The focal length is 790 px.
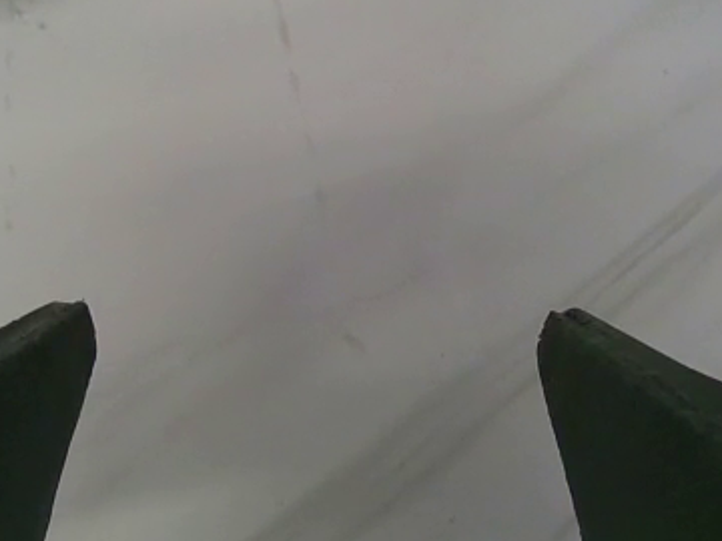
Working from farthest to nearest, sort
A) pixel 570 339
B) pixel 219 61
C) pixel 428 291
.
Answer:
pixel 219 61 → pixel 428 291 → pixel 570 339

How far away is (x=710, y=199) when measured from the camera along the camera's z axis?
0.795 ft

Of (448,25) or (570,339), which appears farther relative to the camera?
(448,25)

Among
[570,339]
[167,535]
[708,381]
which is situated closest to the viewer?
[708,381]

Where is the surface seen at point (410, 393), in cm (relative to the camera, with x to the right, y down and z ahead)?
(1.3, 3.2, 21.0)

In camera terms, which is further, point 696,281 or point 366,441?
point 696,281

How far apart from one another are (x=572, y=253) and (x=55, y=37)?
180 millimetres

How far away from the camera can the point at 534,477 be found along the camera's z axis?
0.20 meters

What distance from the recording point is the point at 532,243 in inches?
9.13

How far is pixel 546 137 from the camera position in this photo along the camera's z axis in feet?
0.81

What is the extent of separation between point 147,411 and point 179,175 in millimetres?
72

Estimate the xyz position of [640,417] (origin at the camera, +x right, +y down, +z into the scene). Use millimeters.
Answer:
(37, 20, 107)

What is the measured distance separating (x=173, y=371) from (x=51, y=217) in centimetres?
6.1

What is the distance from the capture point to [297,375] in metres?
0.21

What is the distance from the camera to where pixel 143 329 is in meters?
0.21

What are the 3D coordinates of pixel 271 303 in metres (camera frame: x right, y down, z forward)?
(-0.025, 0.009, 0.219)

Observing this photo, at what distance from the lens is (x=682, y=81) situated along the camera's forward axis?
26.1 cm

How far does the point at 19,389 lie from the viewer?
0.12 metres

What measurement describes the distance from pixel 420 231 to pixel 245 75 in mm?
78

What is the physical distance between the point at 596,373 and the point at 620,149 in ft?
0.47

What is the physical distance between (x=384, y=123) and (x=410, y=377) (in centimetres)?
8.3

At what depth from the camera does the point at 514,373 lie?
0.21 m
